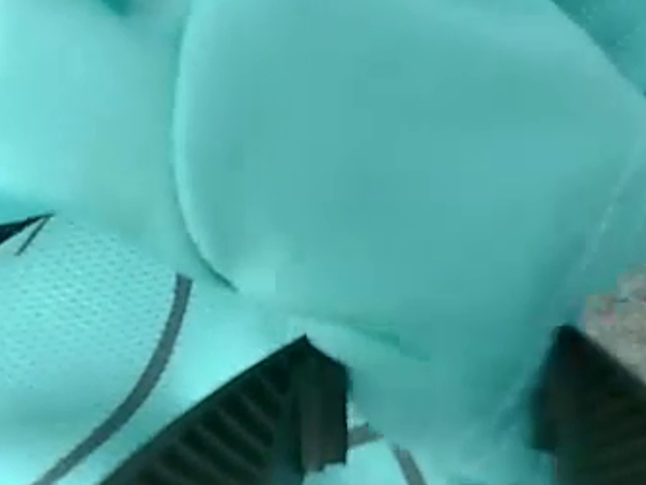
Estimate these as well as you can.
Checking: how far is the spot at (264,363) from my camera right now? about 12.2 cm
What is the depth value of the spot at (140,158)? about 12.1 cm
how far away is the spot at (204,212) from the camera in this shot about 11.9 cm
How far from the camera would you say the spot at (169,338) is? about 13.2 cm
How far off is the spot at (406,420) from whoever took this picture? about 12.5 cm
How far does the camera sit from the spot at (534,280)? about 11.8 cm
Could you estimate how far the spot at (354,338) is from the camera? about 12.3 cm
